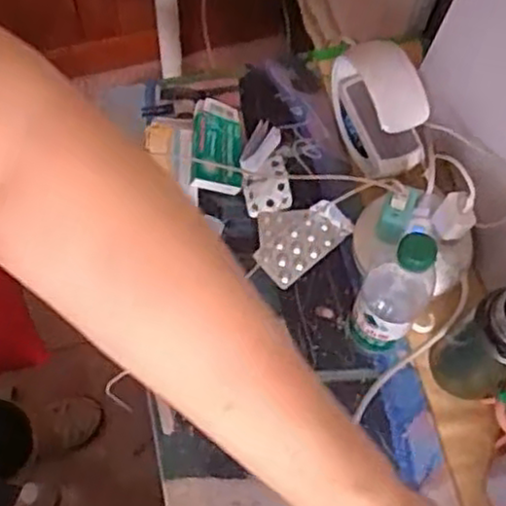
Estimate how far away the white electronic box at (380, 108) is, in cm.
81.4
